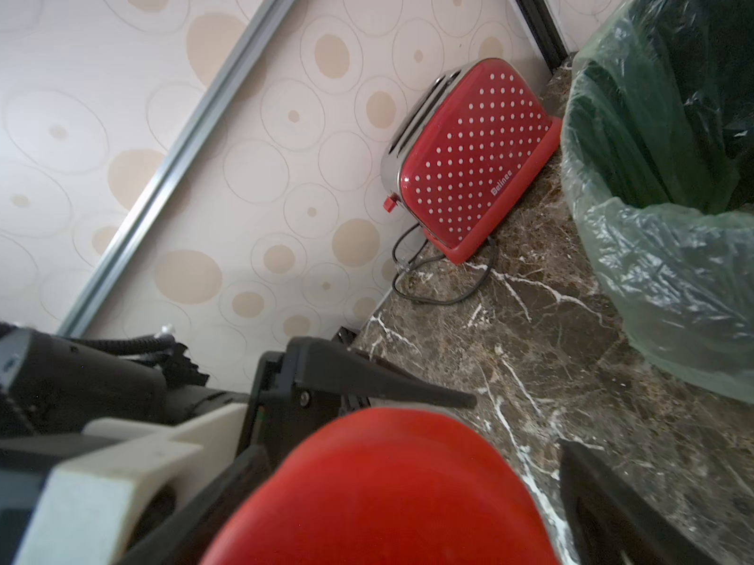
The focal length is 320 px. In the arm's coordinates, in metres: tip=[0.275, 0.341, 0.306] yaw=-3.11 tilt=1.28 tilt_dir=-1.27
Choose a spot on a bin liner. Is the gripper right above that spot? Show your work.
Bin liner: pixel (718, 104)
Where the gripper would land: (654, 534)
Offset right in the picture ≈ 0.167 m
Offset up in the picture ≈ 0.209 m
Picture right, in the arm's axes = (cos(yaw), sin(yaw)) = (cos(-3.11), sin(-3.11)) = (-1.000, -0.032)
Picture up, in the arm's axes = (-sin(yaw), cos(yaw)) = (0.032, -1.000)
Move = offset right · picture right + offset up · picture up = 0.167 · (-1.000, -0.032) + 0.209 · (0.032, -1.000) = (-0.160, -0.214) m
New position = tip + move = (0.275, 0.341) + (-0.160, -0.214) = (0.115, 0.127) m
Distance to move = √((-0.160)² + (-0.214)²) = 0.267 m
Lined up (within 0.02 m)? 0.267 ≥ 0.02, so no
